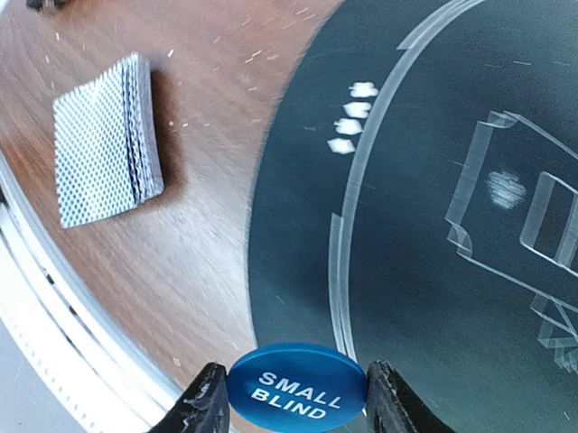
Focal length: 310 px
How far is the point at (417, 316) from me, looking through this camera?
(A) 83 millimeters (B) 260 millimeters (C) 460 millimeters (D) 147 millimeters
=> D
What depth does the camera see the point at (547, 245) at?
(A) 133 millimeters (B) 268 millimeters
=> A
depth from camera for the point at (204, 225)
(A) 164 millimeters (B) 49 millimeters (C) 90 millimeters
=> A
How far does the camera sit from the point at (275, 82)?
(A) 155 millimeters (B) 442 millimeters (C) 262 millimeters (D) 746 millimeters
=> A
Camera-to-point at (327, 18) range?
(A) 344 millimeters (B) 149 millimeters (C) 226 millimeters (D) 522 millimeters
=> B
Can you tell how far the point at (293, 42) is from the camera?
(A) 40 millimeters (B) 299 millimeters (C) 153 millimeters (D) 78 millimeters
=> C
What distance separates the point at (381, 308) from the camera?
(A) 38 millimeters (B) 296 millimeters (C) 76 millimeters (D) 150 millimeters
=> D
